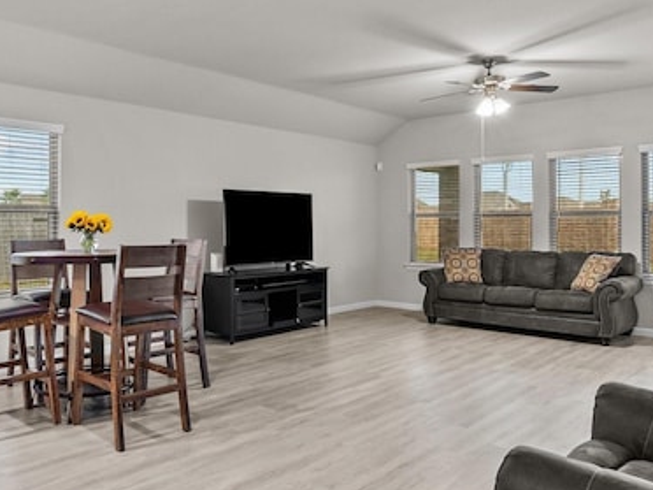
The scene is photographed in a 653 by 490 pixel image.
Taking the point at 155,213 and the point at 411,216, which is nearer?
the point at 155,213

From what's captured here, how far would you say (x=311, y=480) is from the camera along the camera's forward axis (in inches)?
116

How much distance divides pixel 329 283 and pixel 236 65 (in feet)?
11.7

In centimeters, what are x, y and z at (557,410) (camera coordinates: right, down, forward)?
(150, 108, 423)

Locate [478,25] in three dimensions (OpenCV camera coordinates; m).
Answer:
(1.10, -1.62, 4.60)

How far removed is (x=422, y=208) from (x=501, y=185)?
3.80 feet

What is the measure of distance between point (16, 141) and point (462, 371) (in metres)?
4.22

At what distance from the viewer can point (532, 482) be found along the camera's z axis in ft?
5.22

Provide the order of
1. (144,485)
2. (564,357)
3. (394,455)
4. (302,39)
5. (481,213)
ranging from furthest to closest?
(481,213), (564,357), (302,39), (394,455), (144,485)

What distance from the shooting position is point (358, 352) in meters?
5.89

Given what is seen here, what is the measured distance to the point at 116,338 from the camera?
3300 mm

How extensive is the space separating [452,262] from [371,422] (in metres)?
4.17

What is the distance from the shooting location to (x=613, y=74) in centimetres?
630

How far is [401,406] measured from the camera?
4.17 meters

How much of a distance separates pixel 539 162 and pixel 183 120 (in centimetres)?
434

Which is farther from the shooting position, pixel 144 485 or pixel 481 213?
pixel 481 213

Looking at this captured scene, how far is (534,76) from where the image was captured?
531cm

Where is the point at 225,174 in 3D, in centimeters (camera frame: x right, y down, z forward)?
(-116, -80, 682)

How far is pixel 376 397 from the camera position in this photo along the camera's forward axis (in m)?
4.37

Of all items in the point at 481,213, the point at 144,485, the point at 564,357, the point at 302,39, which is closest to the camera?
the point at 144,485

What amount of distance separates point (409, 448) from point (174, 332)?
150 cm

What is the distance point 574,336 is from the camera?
22.4 feet

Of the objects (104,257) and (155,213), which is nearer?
(104,257)
